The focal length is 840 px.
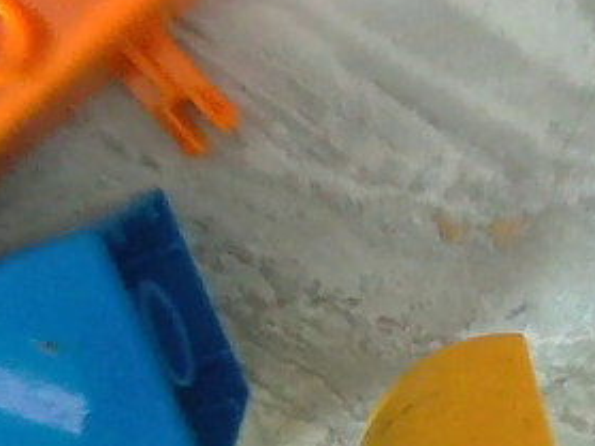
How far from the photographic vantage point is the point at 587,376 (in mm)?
114

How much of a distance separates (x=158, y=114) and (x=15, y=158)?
0.064 feet

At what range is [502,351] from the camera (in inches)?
3.57

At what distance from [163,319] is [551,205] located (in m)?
0.05

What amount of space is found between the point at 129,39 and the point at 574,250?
2.50 inches

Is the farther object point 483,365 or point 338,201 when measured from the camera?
point 338,201

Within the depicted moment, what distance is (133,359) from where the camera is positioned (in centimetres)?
8.3

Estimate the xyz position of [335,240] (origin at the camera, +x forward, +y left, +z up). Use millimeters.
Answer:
(113, -5, -2)

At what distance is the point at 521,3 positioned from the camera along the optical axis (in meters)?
0.11

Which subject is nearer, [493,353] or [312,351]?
[493,353]

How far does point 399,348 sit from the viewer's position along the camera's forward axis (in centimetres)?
11.5

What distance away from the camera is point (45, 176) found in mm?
113

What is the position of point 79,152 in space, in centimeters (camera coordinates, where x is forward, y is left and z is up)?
(11.2, 2.8, 0.9)

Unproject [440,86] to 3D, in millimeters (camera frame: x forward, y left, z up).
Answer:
(109, -19, 18)

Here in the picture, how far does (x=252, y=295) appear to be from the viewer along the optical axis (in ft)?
0.38

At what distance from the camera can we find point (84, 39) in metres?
0.09

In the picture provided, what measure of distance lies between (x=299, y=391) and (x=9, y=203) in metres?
0.05

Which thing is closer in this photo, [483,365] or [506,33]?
[483,365]

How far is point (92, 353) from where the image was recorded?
8.4 cm
